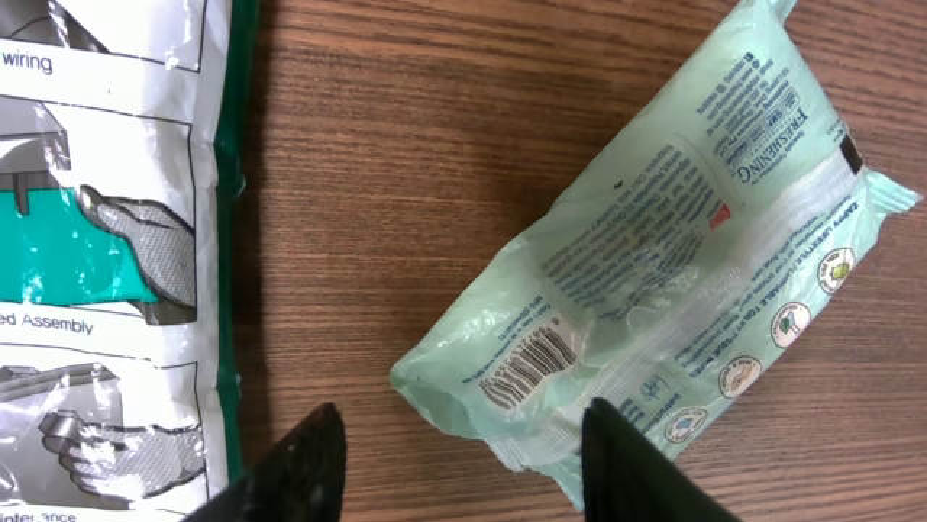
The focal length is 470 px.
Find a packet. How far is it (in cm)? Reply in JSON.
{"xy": [120, 171], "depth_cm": 8.6}
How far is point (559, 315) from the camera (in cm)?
11.0
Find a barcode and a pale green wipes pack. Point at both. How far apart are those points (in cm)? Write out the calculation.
Barcode: pixel (542, 357), depth ≈ 11.2 cm
Pale green wipes pack: pixel (645, 299), depth ≈ 11.2 cm
Offset across the image ≈ 2.8 cm
Depth offset = 11.2 - 11.2 = 0.0 cm
Straight-line distance = √(offset across the image² + depth offset²) = √(2.8² + 0.0²) = 2.8 cm
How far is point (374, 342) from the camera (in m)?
0.12
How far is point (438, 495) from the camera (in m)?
0.14
